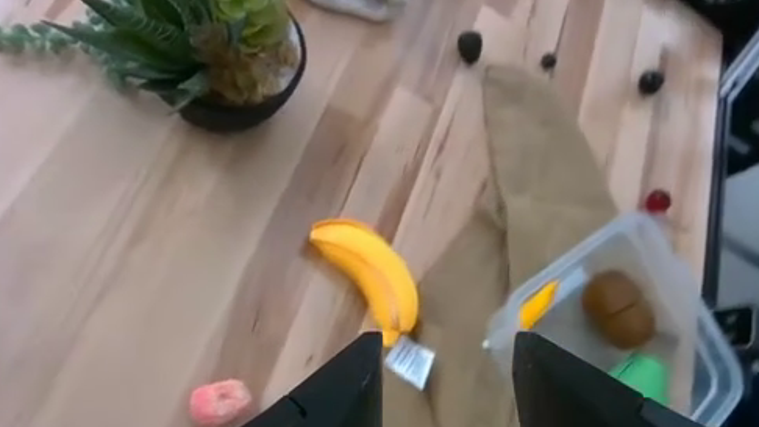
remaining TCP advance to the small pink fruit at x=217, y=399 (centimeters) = 15.0
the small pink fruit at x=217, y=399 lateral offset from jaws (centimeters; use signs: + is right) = -12.1
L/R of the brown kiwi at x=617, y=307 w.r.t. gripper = right
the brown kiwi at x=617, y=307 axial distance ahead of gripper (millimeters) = 268
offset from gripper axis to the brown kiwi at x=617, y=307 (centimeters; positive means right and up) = (15.2, -10.8)
